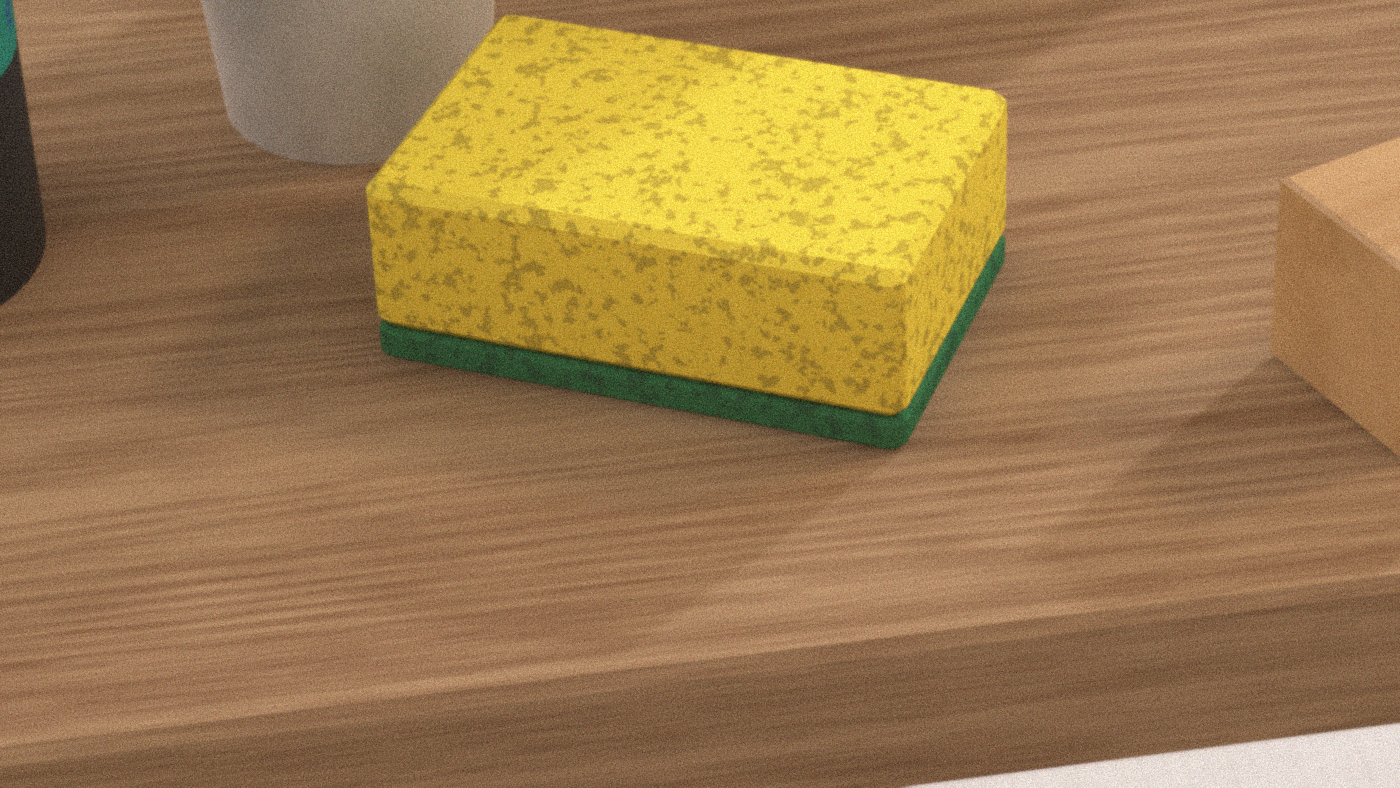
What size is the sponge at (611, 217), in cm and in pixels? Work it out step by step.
Real size ~ 10.5 cm
Edges: (372, 180), (995, 278)
Size in pixels = sqrt((995 - 372)**2 + (278 - 180)**2) = 631 px
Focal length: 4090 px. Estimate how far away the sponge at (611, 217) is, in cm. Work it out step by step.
Distance = focal length * real size / size in pixels = 4090 * 10.5 / 631 = 68.1 cm
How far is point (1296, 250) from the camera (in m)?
0.649
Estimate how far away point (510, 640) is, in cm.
61.3
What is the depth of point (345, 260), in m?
0.699
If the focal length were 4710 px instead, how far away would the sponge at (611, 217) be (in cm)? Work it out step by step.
Distance = focal length * real size / size in pixels = 4710 * 10.5 / 631 = 78.4 cm
